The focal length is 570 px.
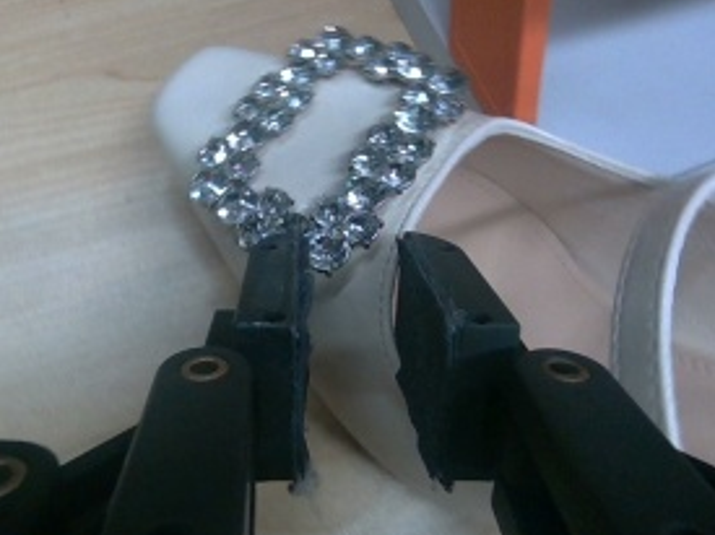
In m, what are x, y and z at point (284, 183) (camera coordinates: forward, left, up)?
(0.123, 0.016, 0.019)

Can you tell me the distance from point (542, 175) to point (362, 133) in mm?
51

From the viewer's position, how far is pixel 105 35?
0.525 feet

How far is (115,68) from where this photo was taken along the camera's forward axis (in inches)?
6.19

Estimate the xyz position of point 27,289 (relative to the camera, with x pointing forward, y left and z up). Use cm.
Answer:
(13.3, 8.3, -0.6)

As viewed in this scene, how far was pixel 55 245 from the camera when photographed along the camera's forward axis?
0.452 feet

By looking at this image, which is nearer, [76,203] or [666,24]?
[76,203]

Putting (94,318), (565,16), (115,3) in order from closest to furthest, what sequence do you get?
(94,318) → (115,3) → (565,16)

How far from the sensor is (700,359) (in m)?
0.155

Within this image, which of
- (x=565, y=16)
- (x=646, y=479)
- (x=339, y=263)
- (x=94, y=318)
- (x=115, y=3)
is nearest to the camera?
(x=646, y=479)

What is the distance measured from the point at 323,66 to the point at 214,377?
0.101 m

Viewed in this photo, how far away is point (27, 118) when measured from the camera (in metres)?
0.147

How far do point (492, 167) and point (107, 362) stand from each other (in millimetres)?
111

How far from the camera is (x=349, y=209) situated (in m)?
0.114

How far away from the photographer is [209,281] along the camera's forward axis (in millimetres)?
143

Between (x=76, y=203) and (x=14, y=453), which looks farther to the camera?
(x=76, y=203)

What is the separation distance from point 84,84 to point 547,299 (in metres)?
0.141

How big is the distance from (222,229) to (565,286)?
91 mm

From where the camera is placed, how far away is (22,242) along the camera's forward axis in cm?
13.6

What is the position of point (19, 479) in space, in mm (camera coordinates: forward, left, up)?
(56, 35, -22)

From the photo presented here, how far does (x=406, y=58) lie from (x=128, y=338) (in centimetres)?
10.2

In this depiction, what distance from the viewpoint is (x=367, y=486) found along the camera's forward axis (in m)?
0.136

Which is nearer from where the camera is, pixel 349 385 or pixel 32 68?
pixel 349 385
